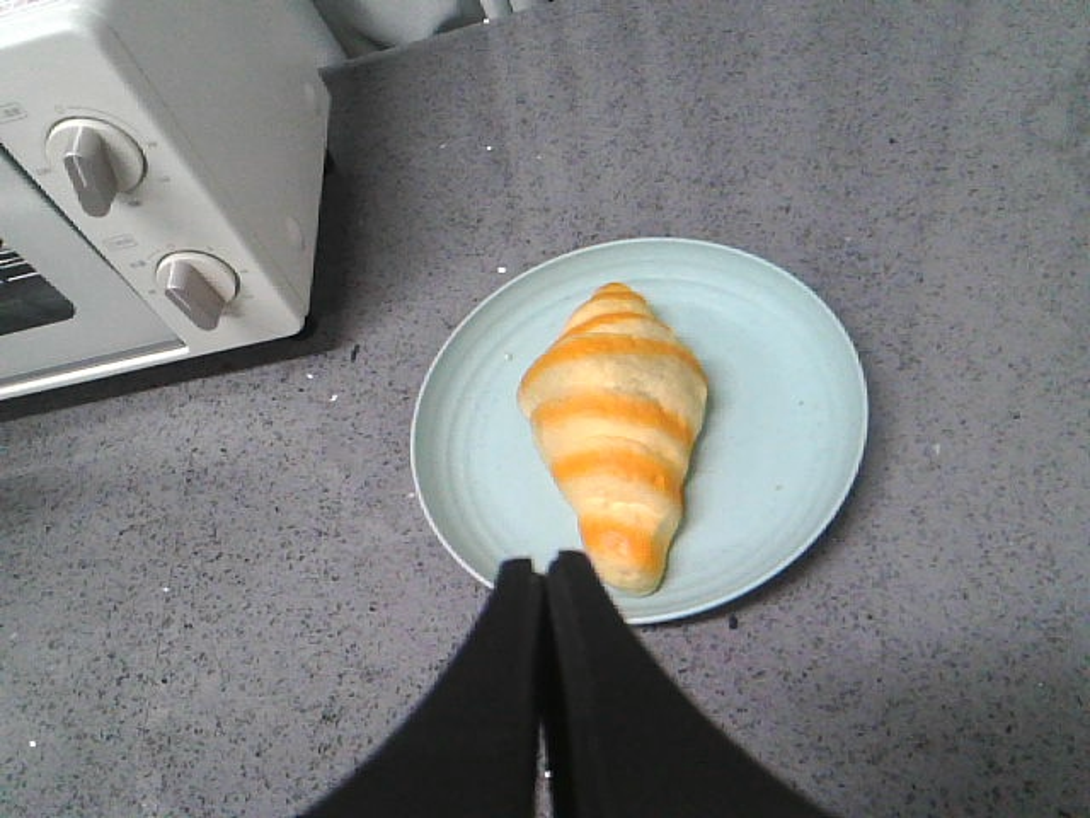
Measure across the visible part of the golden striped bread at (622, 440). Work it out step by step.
Actual size ≈ 7.2 cm
Opposite edges: (552, 473), (703, 403)
Size in the image = √((703 − 552)² + (473 − 403)²) = 166 px
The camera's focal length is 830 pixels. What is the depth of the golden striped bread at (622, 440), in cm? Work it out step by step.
Distance = focal length × actual size ÷ size in the image = 830 × 7.2 ÷ 166 = 36.0 cm
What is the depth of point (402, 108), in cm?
58.9
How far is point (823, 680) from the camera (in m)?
0.310
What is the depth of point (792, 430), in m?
0.368
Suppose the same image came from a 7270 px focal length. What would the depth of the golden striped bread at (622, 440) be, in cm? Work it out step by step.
Distance = focal length × actual size ÷ size in the image = 7270 × 7.2 ÷ 166 = 315.3 cm
